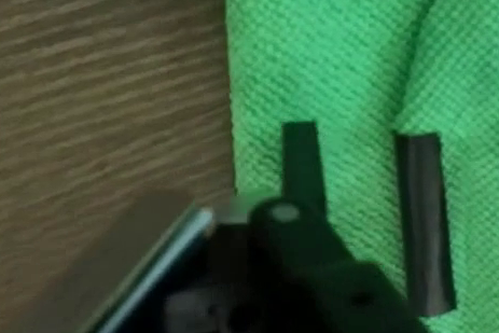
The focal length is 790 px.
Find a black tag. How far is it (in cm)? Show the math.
Location: (425, 223)
Endpoints: (415, 134), (432, 315)
Size in pixels = √((432 - 415)² + (315 - 134)²) = 182 px
True size ≈ 4.3 cm
Distance = focal length × true size / size in pixels = 790 × 4.3 / 182 = 18.7 cm
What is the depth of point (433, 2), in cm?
17.3
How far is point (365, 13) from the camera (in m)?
0.17
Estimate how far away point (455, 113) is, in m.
0.18
